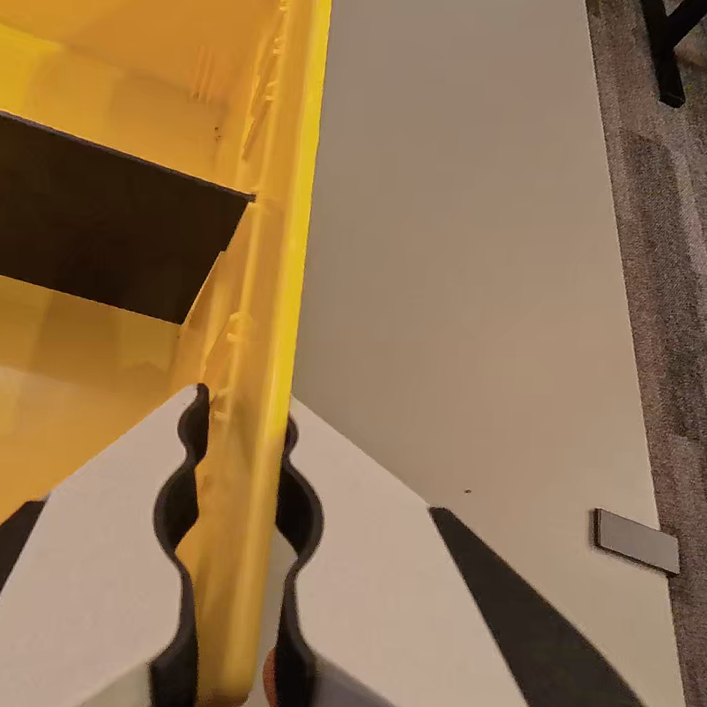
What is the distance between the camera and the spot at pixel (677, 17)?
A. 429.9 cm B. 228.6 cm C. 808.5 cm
B
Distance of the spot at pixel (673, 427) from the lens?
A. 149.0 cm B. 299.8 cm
A
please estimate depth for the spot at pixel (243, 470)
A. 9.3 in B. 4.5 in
B
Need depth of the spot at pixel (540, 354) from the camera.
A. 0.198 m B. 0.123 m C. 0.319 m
C
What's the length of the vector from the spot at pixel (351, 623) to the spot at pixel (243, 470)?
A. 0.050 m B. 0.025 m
A
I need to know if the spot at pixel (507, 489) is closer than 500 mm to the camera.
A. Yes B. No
A
